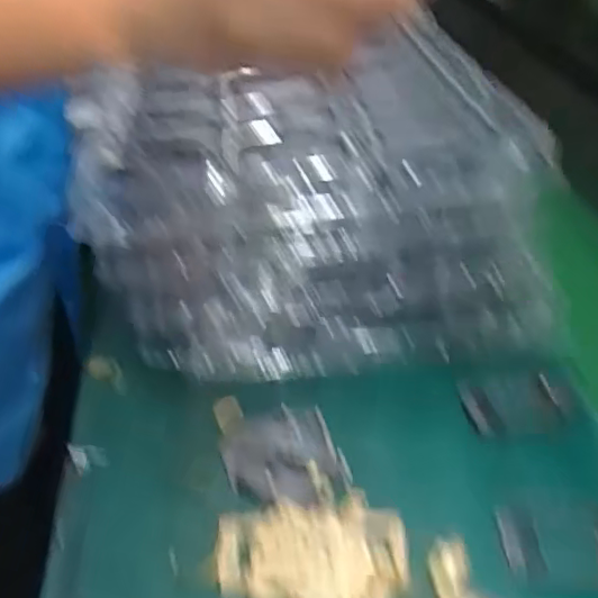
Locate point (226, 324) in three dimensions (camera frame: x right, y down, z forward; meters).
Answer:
(-0.052, 0.018, 0.472)

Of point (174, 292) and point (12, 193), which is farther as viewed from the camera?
point (12, 193)

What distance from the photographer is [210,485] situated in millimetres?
420

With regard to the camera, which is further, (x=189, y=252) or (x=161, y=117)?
(x=161, y=117)

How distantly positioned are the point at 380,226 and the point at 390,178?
0.03 meters

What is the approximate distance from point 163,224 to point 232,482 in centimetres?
16.9

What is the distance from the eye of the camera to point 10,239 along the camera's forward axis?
0.57m

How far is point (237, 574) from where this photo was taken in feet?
1.22

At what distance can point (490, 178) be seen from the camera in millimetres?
431

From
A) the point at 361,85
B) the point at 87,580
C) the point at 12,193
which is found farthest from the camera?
the point at 12,193

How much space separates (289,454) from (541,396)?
17.4 cm

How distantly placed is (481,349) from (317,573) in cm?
19.8

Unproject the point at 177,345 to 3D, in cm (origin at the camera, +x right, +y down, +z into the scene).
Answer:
(-8.8, 3.4, 47.7)

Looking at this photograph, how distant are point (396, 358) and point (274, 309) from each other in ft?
0.32

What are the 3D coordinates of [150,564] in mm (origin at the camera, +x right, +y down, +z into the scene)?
(-84, 150, 373)

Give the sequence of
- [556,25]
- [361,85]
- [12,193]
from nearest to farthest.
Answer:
[361,85] < [12,193] < [556,25]

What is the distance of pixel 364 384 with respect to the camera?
1.622 feet

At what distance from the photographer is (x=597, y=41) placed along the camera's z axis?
4.201 feet

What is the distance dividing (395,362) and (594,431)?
0.13 meters

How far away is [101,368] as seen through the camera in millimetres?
500

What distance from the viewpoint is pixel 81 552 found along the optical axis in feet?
1.25

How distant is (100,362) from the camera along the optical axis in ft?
1.63

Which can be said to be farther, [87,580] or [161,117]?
[161,117]
